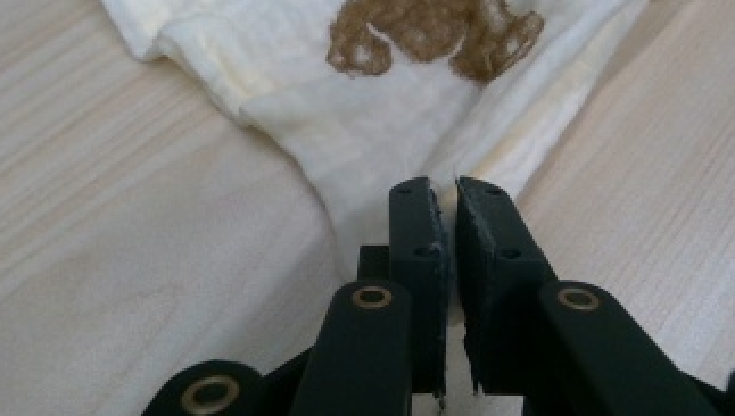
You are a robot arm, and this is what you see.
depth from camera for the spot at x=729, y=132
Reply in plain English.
Along the camera's viewing axis, the spot at x=729, y=132 is 13.1cm out.
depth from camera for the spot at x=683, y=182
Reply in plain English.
Along the camera's viewing axis, the spot at x=683, y=182 is 12.6cm out.
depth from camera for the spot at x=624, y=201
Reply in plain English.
Along the camera's viewing axis, the spot at x=624, y=201 is 12.4cm out.
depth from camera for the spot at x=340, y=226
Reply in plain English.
Along the camera's viewing axis, the spot at x=340, y=226 is 11.0cm out.
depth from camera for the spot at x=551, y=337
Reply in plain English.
Along the camera's viewing axis, the spot at x=551, y=337 is 6.4cm out.
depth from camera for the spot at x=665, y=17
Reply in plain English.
Along the camera's viewing axis, the spot at x=665, y=17 is 14.4cm out.
